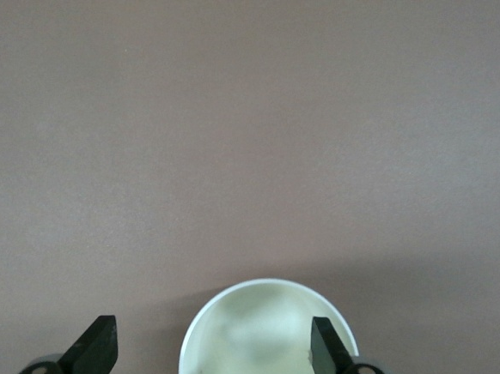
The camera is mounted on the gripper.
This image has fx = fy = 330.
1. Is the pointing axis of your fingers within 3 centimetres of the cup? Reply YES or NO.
NO
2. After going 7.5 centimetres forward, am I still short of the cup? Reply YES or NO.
NO
